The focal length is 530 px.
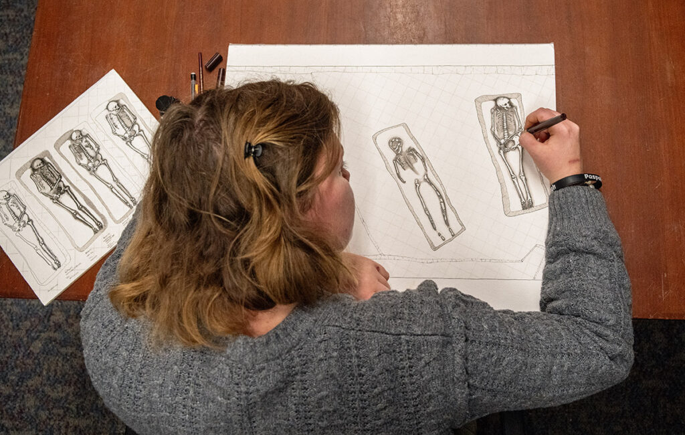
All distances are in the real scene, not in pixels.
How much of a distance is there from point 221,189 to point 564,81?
596mm

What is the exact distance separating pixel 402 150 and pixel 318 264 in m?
0.32

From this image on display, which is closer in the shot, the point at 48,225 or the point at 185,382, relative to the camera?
the point at 185,382

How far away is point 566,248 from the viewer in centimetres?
75

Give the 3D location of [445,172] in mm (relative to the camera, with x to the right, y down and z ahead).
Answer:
(165, -73, 851)

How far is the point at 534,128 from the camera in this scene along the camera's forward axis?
82 centimetres

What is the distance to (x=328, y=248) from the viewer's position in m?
0.64

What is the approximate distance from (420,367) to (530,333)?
0.52 ft

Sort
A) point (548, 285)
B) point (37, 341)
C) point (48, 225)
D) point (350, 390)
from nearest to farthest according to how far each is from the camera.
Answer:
point (350, 390), point (548, 285), point (48, 225), point (37, 341)

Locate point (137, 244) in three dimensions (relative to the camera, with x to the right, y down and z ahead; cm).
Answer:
(-26, 3, 68)

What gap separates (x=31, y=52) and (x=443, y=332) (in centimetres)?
86

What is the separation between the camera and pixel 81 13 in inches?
37.4

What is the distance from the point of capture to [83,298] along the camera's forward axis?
0.86 m

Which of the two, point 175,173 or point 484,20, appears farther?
point 484,20

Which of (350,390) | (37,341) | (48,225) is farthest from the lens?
(37,341)

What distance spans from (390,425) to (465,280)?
0.29 m

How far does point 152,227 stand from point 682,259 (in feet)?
2.49

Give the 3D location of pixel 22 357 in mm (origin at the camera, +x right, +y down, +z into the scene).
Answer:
(-901, 394, 1490)

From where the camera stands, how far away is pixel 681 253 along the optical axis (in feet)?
2.60

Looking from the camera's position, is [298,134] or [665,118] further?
[665,118]

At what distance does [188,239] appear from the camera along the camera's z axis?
607mm

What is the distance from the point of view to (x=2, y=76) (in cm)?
165

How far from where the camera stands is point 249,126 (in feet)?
1.93
